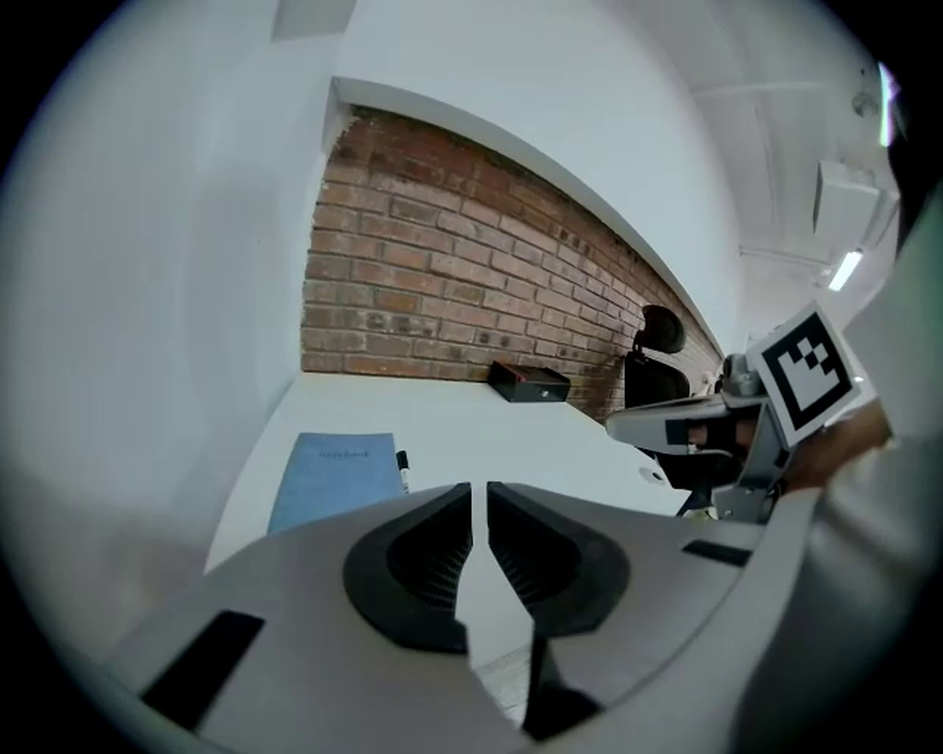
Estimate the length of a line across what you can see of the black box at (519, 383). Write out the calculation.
Physical size: about 27.0 cm
Opposite edges: (488, 379), (568, 390)
Apparent size = sqrt((568 - 488)^2 + (390 - 379)^2) = 81 px
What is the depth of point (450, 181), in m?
0.481
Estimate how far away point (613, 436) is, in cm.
17.1
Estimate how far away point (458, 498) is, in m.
0.089
